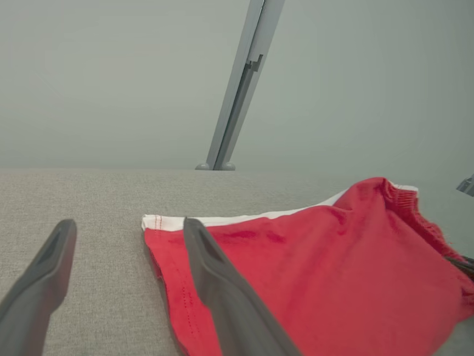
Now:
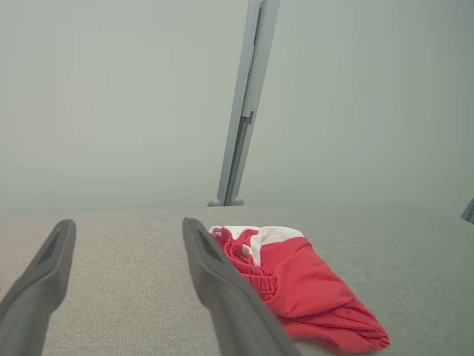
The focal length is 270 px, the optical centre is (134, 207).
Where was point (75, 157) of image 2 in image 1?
[33, 96]
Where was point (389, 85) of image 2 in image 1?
[416, 41]
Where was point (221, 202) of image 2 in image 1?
[210, 166]
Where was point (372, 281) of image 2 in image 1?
hidden
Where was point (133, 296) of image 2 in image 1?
[98, 310]
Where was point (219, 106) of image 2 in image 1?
[223, 43]
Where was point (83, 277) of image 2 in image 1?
[17, 272]
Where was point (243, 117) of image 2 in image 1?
[248, 63]
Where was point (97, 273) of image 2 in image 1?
hidden
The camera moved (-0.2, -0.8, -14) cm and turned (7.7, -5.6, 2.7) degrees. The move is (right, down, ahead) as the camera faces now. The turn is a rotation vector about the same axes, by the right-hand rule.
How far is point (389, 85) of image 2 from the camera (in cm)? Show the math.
Same point in image 1: (416, 41)
Lens distortion: too large to triangulate
Depth by eye ≈ 71.8 cm
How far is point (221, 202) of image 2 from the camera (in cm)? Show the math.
Same point in image 1: (210, 166)
Lens distortion: small
Without the rotation = (210, 166) rotated by (-7.7, 5.6, -2.7) degrees = (237, 198)
Shift in x = 237 - 221 = 16 px
Pixels from centre = 237 - 134 = 103 px
Depth = (focal length × move right - pixels from centre × move ahead) / shift = (270 × (-0.2) - 103 × (-14)) / 16 = (-54 - (-1442)) / 16 = 1388 / 16 = 86.8 cm
